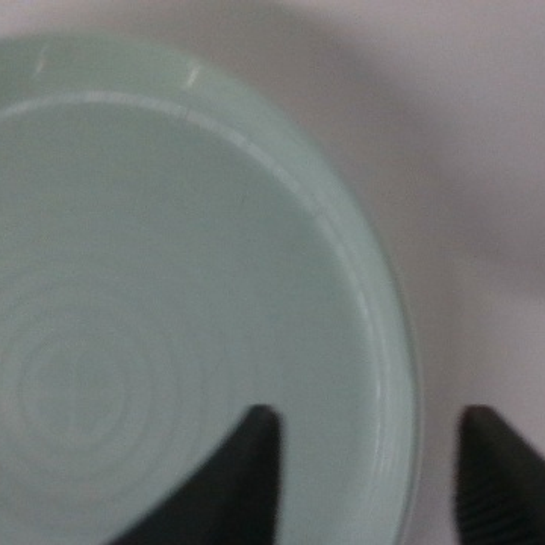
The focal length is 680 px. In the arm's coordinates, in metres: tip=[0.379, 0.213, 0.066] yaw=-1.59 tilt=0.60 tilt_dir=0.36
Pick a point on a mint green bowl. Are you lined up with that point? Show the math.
Mint green bowl: at (121, 280)
Where the gripper would land if lowered vertically: (400, 449)
Error right in the image ≈ -0.071 m
Error up in the image ≈ 0.042 m
Image right, in the arm's axes = (cos(yaw), sin(yaw)) = (cos(-1.59), sin(-1.59)) = (-0.019, -1.000)
Image up, in the arm's axes = (-sin(yaw), cos(yaw)) = (1.000, -0.019)
Move = error right × image right + error up × image up = -0.071 × (-0.019, -1.000) + 0.042 × (1.000, -0.019) = (0.043, 0.070) m
Target = tip + move = (0.379, 0.213) + (0.043, 0.070) = (0.422, 0.283) m
Length of the move = √(0.043² + 0.070²) = 0.082 m
Lined up (within 0.02 m)? 0.082 ≥ 0.02, so no
